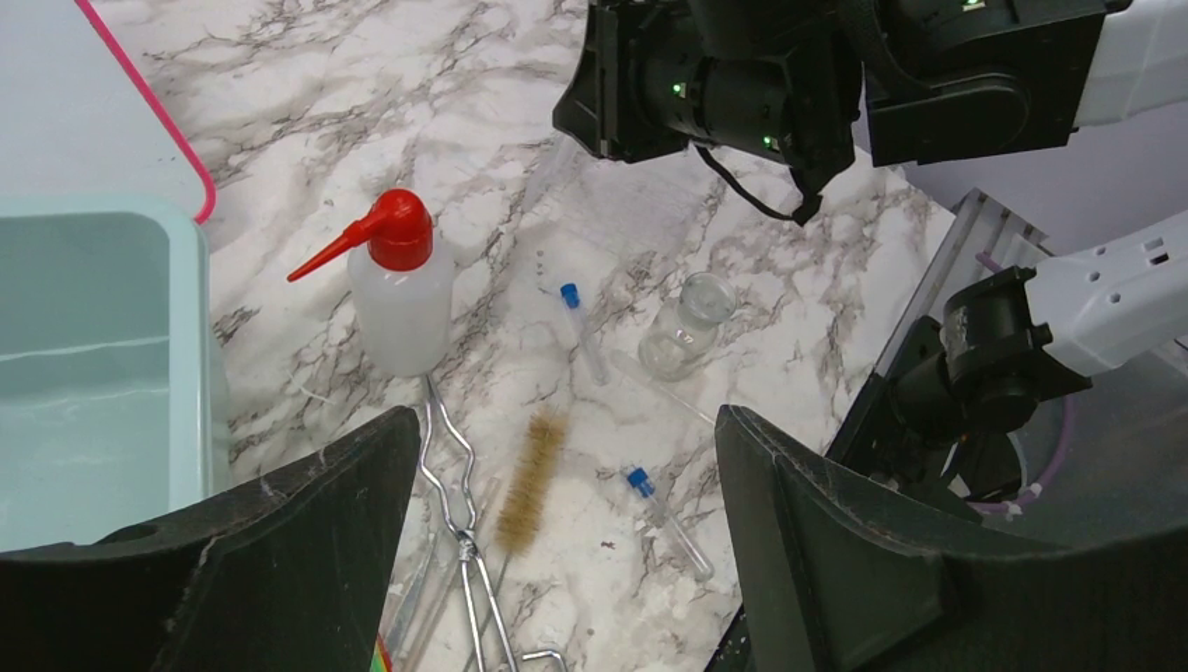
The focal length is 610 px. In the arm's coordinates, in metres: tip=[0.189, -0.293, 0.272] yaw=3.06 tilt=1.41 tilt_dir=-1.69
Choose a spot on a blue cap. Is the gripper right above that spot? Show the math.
Blue cap: pixel (636, 476)
Where the gripper would land: (484, 586)
Offset right in the image: about 0.095 m
Offset up in the image: about 0.072 m
Image right, in the arm's axes = (cos(yaw), sin(yaw)) = (cos(3.06), sin(3.06)) = (-0.997, 0.082)
Image up, in the arm's axes = (-sin(yaw), cos(yaw)) = (-0.082, -0.997)
Move = offset right * image right + offset up * image up = 0.095 * (-0.997, 0.082) + 0.072 * (-0.082, -0.997) = (-0.101, -0.064) m
Goal = tip + move = (0.189, -0.293) + (-0.101, -0.064) = (0.088, -0.357) m
Distance to move = sqrt((-0.101)^2 + (-0.064)^2) = 0.120 m
Lined up (within 0.02 m)? 0.120 >= 0.02, so no
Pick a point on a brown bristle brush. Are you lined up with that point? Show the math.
Brown bristle brush: pixel (517, 525)
Where the gripper would land: (484, 586)
Offset right in the image: about 0.018 m
Offset up in the image: about 0.037 m
Image right, in the arm's axes = (cos(yaw), sin(yaw)) = (cos(3.06), sin(3.06)) = (-0.997, 0.082)
Image up, in the arm's axes = (-sin(yaw), cos(yaw)) = (-0.082, -0.997)
Move = offset right * image right + offset up * image up = 0.018 * (-0.997, 0.082) + 0.037 * (-0.082, -0.997) = (-0.021, -0.035) m
Goal = tip + move = (0.189, -0.293) + (-0.021, -0.035) = (0.168, -0.328) m
Distance to move = sqrt((-0.021)^2 + (-0.035)^2) = 0.041 m
Lined up (within 0.02 m)? 0.041 >= 0.02, so no
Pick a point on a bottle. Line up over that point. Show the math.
Bottle: pixel (678, 342)
Where the gripper would land: (484, 586)
Offset right in the image: about 0.114 m
Offset up in the image: about 0.154 m
Image right, in the arm's axes = (cos(yaw), sin(yaw)) = (cos(3.06), sin(3.06)) = (-0.997, 0.082)
Image up, in the arm's axes = (-sin(yaw), cos(yaw)) = (-0.082, -0.997)
Move = offset right * image right + offset up * image up = 0.114 * (-0.997, 0.082) + 0.154 * (-0.082, -0.997) = (-0.126, -0.144) m
Goal = tip + move = (0.189, -0.293) + (-0.126, -0.144) = (0.063, -0.437) m
Distance to move = sqrt((-0.126)^2 + (-0.144)^2) = 0.191 m
Lined up before the move (within 0.02 m)? 0.191 >= 0.02, so no
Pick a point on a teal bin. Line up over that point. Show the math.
Teal bin: pixel (112, 378)
Where the gripper would land: (484, 586)
Offset right in the image: about -0.227 m
Offset up in the image: about 0.104 m
Image right, in the arm's axes = (cos(yaw), sin(yaw)) = (cos(3.06), sin(3.06)) = (-0.997, 0.082)
Image up, in the arm's axes = (-sin(yaw), cos(yaw)) = (-0.082, -0.997)
Move = offset right * image right + offset up * image up = -0.227 * (-0.997, 0.082) + 0.104 * (-0.082, -0.997) = (0.218, -0.122) m
Goal = tip + move = (0.189, -0.293) + (0.218, -0.122) = (0.407, -0.415) m
Distance to move = sqrt(0.218^2 + (-0.122)^2) = 0.250 m
Lined up before the move (within 0.02 m)? 0.250 >= 0.02, so no
